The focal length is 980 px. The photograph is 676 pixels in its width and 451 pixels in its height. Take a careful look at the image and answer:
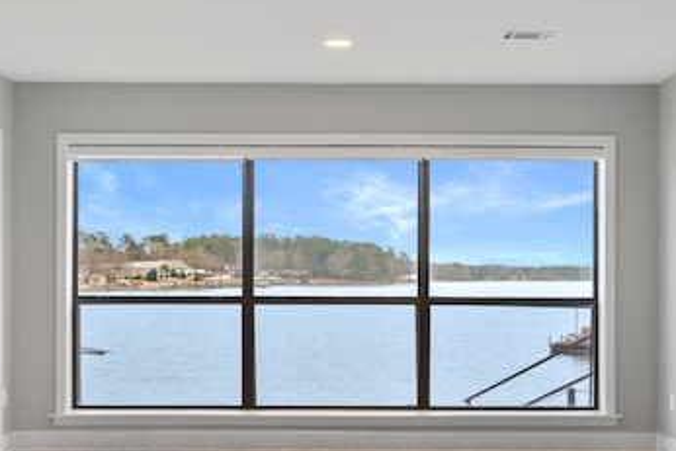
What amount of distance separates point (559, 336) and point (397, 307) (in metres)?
1.16

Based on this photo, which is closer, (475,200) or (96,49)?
(96,49)

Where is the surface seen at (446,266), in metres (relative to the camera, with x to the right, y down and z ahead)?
(0.77, 0.29, 6.92)

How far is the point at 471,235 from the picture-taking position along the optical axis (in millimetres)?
6974

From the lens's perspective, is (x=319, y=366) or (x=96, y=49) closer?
(x=96, y=49)

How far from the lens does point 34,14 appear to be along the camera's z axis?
5050 mm

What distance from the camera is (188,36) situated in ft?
17.9

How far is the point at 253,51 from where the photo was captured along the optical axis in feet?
18.9

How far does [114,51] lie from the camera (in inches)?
229

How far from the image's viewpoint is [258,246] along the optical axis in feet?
22.7

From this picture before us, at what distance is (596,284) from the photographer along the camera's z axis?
6.83 meters

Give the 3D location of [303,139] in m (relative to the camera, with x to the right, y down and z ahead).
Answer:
(-0.23, -0.58, 6.71)

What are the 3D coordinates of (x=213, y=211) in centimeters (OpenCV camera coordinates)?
(-88, -9, 698)

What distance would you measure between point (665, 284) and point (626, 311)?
323 millimetres

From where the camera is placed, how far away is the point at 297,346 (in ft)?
22.4

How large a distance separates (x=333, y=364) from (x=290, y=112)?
177 centimetres

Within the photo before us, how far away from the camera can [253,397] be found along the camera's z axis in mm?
6760

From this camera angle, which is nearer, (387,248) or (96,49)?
(96,49)

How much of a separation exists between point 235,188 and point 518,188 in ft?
6.64

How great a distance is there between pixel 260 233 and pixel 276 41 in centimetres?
175

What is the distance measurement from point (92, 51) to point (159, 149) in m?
1.05
